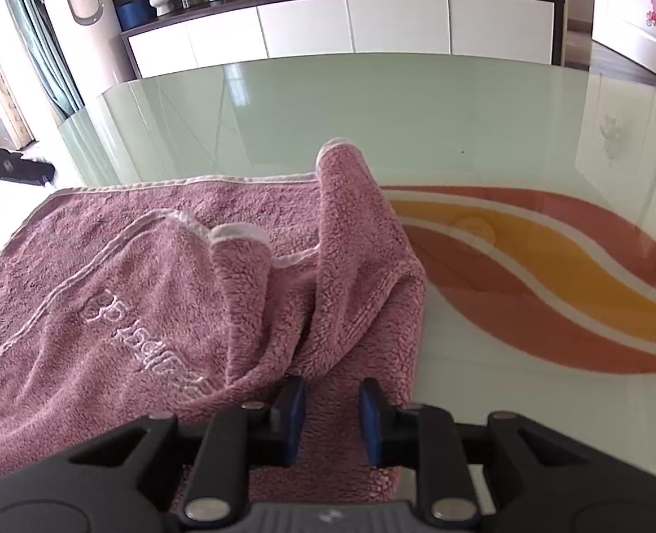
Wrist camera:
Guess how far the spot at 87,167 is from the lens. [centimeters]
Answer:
38.7 centimeters
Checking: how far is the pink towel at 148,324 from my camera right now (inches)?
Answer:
7.9 inches
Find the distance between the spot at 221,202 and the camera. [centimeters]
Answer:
27.7 centimeters
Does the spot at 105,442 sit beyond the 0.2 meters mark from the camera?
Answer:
nope
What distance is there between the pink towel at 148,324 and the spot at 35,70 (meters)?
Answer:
2.363 meters
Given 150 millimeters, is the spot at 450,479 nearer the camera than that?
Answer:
yep
